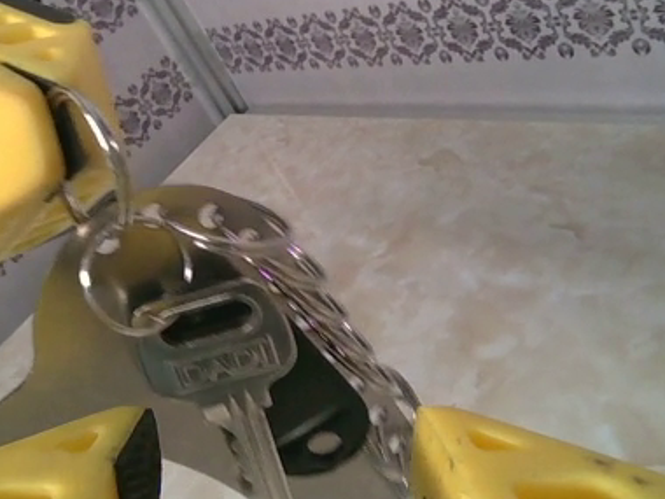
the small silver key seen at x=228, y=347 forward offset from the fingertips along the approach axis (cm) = 2.3
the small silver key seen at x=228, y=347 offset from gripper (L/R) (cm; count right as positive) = -0.9
